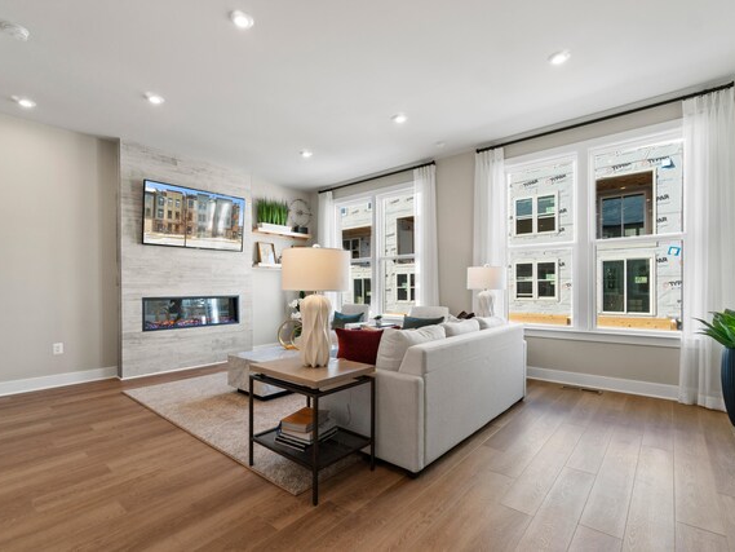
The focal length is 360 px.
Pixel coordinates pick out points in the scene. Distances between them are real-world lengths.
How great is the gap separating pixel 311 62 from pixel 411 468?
3.05m

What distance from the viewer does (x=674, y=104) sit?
363 cm

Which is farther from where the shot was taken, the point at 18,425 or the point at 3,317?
the point at 3,317

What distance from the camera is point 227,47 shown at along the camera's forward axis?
267 cm

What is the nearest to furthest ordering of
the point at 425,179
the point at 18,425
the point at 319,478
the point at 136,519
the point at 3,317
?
the point at 136,519
the point at 319,478
the point at 18,425
the point at 3,317
the point at 425,179

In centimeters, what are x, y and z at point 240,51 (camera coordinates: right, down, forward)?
(-97, -172, 272)

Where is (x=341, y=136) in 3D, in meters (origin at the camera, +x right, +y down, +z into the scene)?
(-0.33, -1.72, 4.42)

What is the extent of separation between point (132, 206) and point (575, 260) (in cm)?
540

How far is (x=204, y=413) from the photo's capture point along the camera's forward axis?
316 cm

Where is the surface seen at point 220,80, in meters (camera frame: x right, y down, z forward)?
(-1.30, -1.71, 3.12)

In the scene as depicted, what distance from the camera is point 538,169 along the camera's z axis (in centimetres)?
454

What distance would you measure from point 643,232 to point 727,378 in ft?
5.14

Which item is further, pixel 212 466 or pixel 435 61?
pixel 435 61

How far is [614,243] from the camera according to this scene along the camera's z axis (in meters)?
4.02

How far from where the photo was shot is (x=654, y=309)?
3848 millimetres

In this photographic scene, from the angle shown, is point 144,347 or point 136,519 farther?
point 144,347

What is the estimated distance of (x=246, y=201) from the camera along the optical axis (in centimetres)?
569

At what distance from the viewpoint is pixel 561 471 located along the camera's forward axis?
2270 millimetres

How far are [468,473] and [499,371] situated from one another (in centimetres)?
108

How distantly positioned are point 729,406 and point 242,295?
5586mm

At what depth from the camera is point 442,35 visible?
8.63 ft

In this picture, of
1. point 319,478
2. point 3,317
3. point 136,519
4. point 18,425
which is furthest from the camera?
point 3,317

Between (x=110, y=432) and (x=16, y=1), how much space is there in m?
3.00
